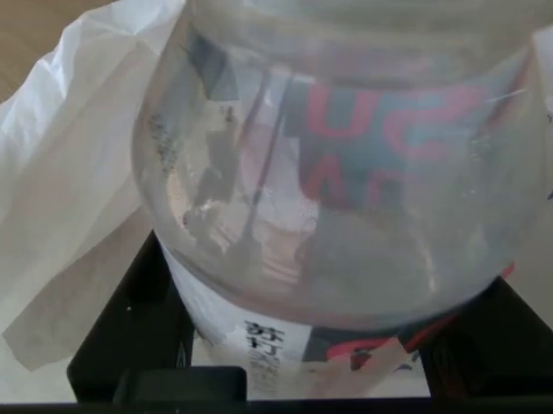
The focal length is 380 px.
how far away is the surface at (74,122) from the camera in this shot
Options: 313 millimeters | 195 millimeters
195 millimeters
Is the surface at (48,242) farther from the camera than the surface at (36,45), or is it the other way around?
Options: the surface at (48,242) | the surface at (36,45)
the surface at (36,45)
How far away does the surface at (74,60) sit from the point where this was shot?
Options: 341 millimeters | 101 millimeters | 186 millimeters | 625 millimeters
186 millimeters
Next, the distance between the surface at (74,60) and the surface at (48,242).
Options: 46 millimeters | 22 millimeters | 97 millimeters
97 millimeters
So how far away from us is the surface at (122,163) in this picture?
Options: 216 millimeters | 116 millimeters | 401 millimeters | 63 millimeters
216 millimeters
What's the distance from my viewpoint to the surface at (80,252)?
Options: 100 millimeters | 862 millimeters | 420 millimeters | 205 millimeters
205 millimeters
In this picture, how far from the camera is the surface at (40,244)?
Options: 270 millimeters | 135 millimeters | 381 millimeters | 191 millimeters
191 millimeters
